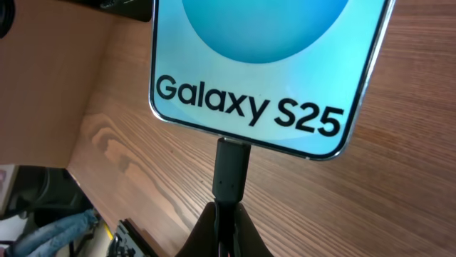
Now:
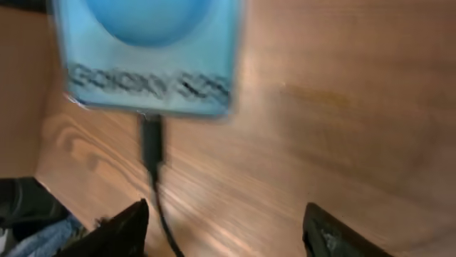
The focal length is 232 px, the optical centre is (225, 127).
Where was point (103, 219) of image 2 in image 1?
[128, 222]
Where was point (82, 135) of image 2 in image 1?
[117, 137]
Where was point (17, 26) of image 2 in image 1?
[77, 31]
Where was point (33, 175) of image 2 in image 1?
[66, 168]
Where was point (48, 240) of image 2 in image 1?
[63, 231]
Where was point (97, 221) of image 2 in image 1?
[122, 223]
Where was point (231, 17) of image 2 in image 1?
moved
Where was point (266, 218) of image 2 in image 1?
[294, 248]
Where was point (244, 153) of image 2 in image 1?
[278, 178]
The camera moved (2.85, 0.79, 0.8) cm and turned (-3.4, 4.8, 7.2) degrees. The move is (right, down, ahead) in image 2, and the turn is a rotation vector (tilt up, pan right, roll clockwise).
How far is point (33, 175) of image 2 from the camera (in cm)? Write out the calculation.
Match in image 1: (66, 168)
Lens distortion: small
Without the rotation = (66, 168) rotated by (3.4, -4.8, -7.2) degrees = (44, 178)
Shift in x = 44 - 33 = 11 px
Pixels from centre = 44 - 225 = -181 px
Depth = (focal length × move right - pixels from centre × move ahead) / shift = (232 × 2.85 - (-181) × 0.8) / 11 = (661.2 - (-144.8)) / 11 = 806 / 11 = 73.3 cm
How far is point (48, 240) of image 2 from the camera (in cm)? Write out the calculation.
Match in image 1: (63, 231)
Lens distortion: small
Without the rotation = (63, 231) rotated by (3.4, -4.8, -7.2) degrees = (52, 242)
Shift in x = 52 - 48 = 4 px, too small to triangulate
Estimated depth ≈ 172.0 cm
